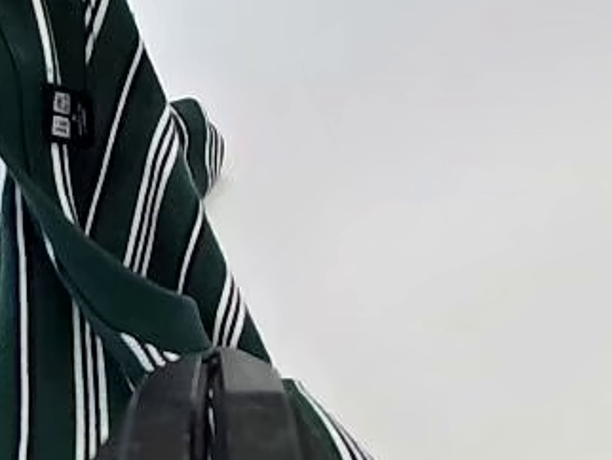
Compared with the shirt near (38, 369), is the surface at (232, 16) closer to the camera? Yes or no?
no
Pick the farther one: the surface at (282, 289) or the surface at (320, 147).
surface at (320, 147)
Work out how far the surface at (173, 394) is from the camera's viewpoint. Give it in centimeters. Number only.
7.4
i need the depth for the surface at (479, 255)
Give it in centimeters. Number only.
24.2
